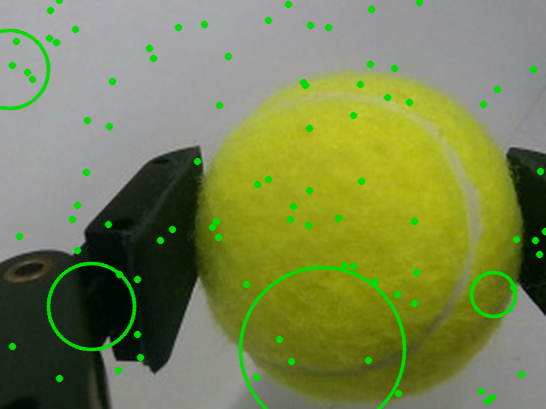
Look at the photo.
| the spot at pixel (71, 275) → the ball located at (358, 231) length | 5 cm |
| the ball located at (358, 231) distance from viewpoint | 8 cm |
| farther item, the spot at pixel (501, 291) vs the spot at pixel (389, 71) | the spot at pixel (389, 71) |
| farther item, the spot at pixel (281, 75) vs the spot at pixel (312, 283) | the spot at pixel (281, 75) |
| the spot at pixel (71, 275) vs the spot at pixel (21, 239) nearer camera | the spot at pixel (71, 275) |
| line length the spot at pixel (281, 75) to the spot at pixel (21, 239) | 15 cm |
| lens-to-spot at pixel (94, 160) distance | 22 cm |
